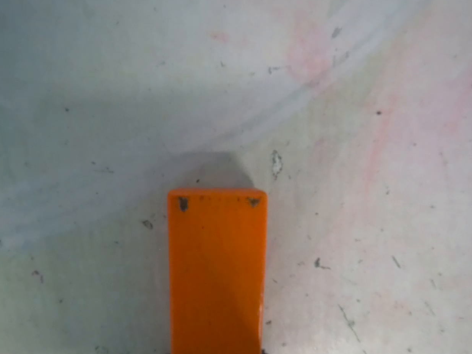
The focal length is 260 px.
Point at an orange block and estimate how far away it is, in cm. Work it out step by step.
Position in the image: (211, 234)
Endpoints: (171, 307), (262, 307)
Apparent size = 262 - 171 = 91 px
Actual size ~ 2.6 cm
Distance from the camera = focal length * actual size / apparent size = 260 * 2.6 / 91 = 7.4 cm
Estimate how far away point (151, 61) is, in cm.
7.8
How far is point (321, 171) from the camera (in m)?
0.08
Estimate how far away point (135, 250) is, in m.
0.09
